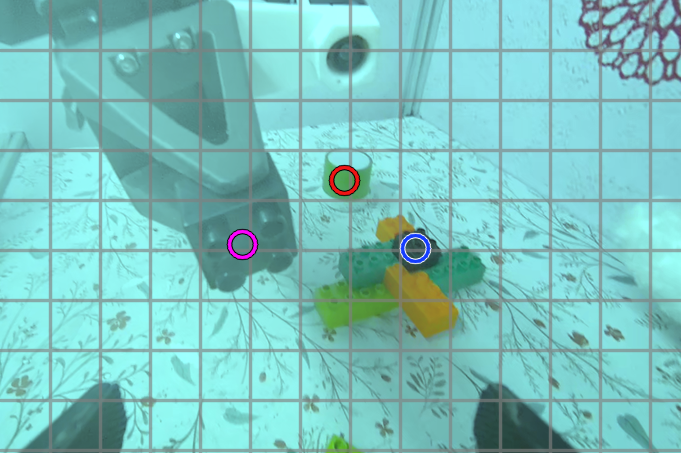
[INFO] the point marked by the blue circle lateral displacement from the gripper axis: right by 0.10 meters
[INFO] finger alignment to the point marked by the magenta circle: left by 0.02 meters, then up by 0.02 meters
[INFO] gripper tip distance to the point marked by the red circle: 0.41 meters
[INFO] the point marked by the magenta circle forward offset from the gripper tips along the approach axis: 0.04 meters
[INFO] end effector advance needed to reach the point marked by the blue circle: 0.24 meters
